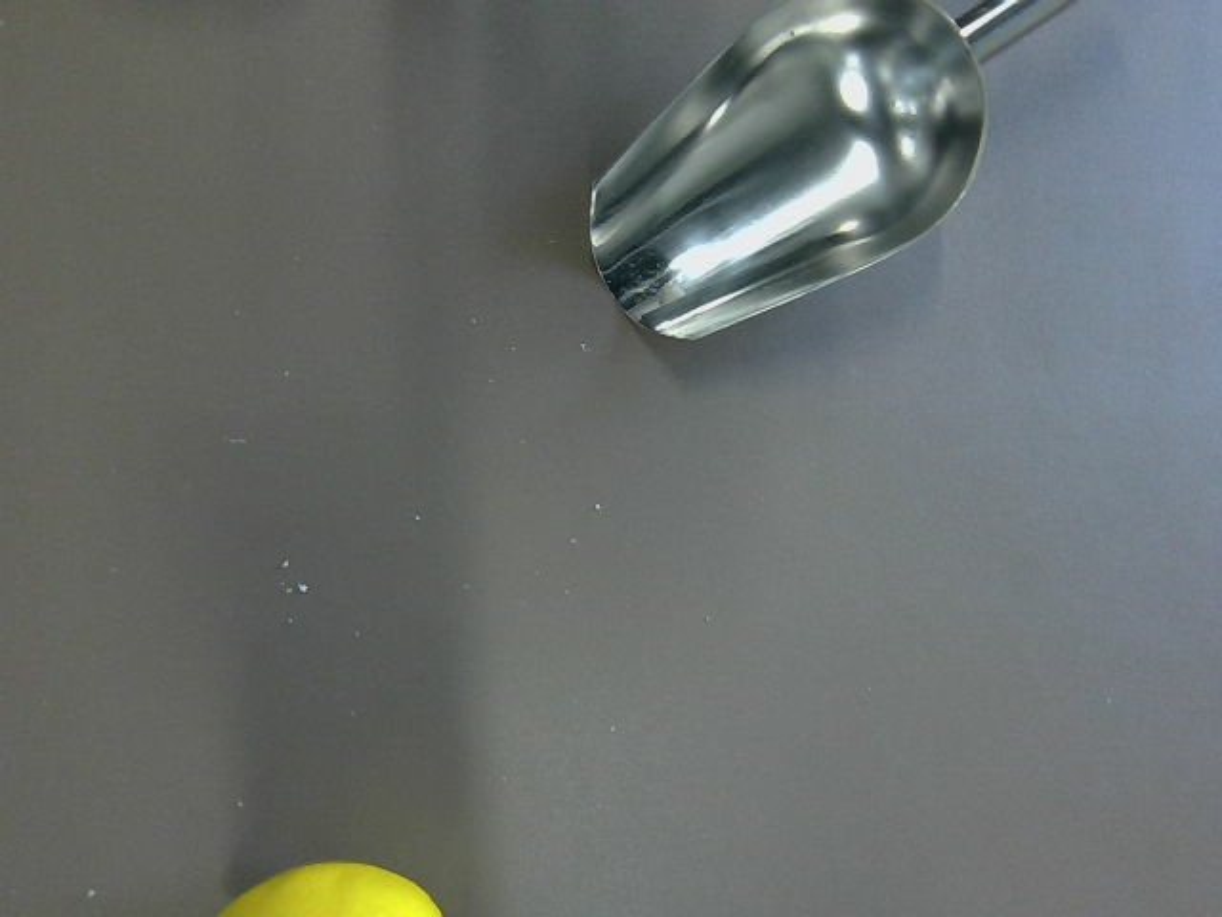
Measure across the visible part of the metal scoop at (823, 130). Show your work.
Actual size ~ 9.7 cm
Opposite edges: (739, 36), (918, 235)
Size in the image = sqrt((918 - 739)**2 + (235 - 36)**2) = 268 px
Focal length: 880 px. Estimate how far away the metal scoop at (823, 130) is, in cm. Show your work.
Depth = focal length * actual size / size in the image = 880 * 9.7 / 268 = 31.9 cm
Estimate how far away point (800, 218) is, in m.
0.326
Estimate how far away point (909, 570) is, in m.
0.353
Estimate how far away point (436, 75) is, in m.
0.347
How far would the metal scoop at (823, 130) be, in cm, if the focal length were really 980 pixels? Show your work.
Depth = focal length * actual size / size in the image = 980 * 9.7 / 268 = 35.5 cm
